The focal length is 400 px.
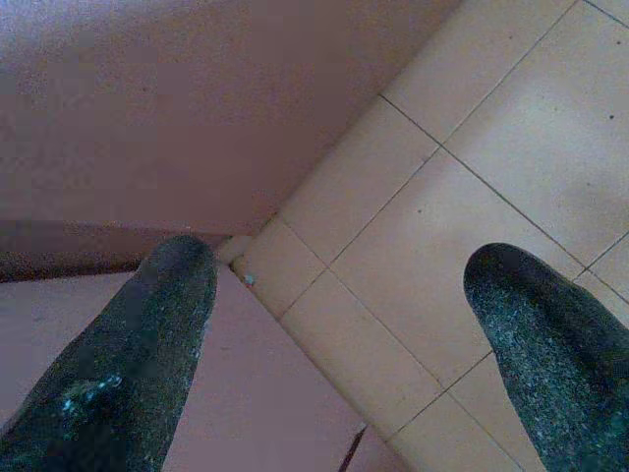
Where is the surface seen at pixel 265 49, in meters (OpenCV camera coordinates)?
(-0.053, -0.188, 0.391)

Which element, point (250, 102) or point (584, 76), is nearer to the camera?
point (250, 102)

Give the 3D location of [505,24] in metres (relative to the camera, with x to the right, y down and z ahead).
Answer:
(0.313, -0.361, 0.659)

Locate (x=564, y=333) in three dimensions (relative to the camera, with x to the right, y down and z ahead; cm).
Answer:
(4.2, 1.6, 6.8)

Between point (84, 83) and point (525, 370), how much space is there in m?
0.321

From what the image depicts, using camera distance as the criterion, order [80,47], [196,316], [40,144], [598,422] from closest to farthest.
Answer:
[598,422] → [196,316] → [80,47] → [40,144]

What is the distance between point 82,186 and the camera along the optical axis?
35.2cm

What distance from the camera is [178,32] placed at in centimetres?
30.4

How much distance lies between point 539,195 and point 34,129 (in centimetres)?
67.6

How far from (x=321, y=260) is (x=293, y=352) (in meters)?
0.187

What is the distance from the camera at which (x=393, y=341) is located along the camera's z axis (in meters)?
0.741

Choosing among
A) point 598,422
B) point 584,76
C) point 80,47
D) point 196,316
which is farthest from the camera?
point 584,76

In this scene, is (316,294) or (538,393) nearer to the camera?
(538,393)

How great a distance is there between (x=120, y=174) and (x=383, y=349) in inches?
21.88

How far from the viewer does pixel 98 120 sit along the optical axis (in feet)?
1.023

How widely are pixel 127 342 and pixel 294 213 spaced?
75.0 centimetres

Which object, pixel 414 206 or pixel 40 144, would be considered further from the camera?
pixel 414 206

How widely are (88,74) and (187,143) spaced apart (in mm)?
135

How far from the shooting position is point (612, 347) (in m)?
0.062

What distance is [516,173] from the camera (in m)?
0.662

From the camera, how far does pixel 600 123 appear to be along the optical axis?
620 millimetres

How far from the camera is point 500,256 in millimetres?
91

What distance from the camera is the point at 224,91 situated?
15.40 inches
